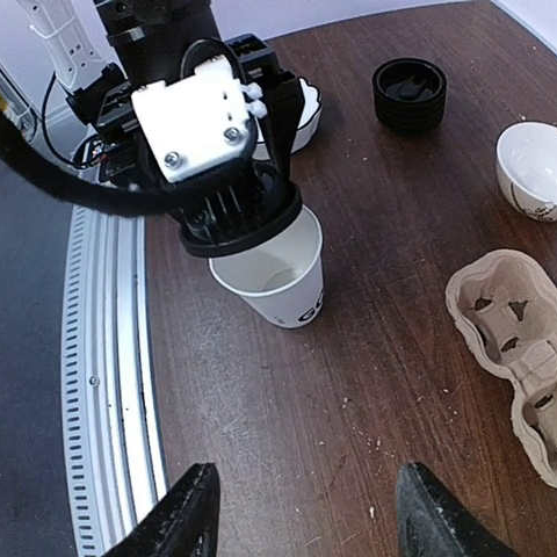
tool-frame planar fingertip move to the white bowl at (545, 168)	right: 277 millimeters; up: 47 millimeters
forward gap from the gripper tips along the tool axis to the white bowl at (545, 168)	333 millimeters
